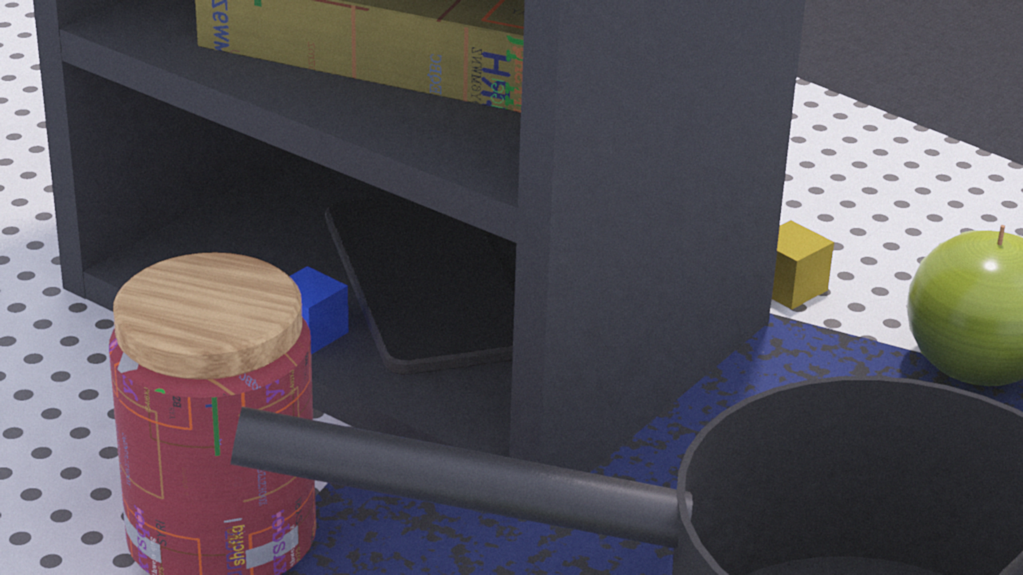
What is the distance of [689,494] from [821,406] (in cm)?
9.7

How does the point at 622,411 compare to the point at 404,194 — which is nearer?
the point at 404,194

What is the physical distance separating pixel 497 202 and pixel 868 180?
15.74 inches

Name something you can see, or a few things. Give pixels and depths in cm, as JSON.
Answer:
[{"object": "jar", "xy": [188, 412], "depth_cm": 80.3}]

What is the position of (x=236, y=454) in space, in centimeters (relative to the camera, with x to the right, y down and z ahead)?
(-10.1, 6.1, 75.1)

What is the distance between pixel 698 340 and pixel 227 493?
0.265 metres

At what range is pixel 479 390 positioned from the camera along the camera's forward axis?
960mm

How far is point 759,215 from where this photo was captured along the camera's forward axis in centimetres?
99.3

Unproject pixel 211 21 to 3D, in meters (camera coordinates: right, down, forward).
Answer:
(-0.139, -0.123, 0.946)

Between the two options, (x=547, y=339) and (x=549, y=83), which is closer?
(x=549, y=83)

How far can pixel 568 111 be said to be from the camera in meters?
0.809

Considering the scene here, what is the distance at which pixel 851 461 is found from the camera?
2.817 ft

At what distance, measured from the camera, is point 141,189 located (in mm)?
1055

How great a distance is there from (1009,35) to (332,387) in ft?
8.384

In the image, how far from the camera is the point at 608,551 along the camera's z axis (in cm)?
88.9

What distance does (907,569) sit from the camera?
87.8 cm

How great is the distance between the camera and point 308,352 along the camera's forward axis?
2.720 feet

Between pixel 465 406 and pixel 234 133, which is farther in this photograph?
pixel 234 133
